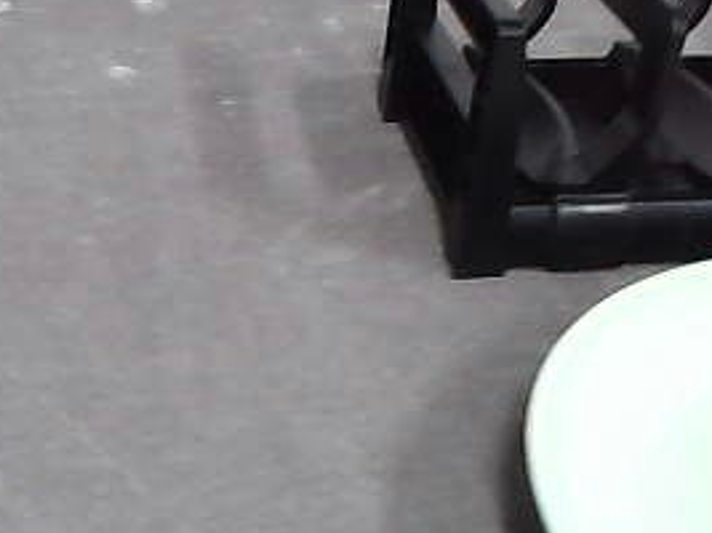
### Tell me whether the surface at <337, 147> is closer to the camera than the surface at <164, 350>.
[A] Yes
[B] No
B

### Tell me whether the surface at <225, 41> is closer to the camera than the surface at <500, 113>.
[A] Yes
[B] No
B

### Tell me whether the surface at <316, 225> is closer to the camera than the surface at <444, 385>.
[A] No
[B] Yes
A

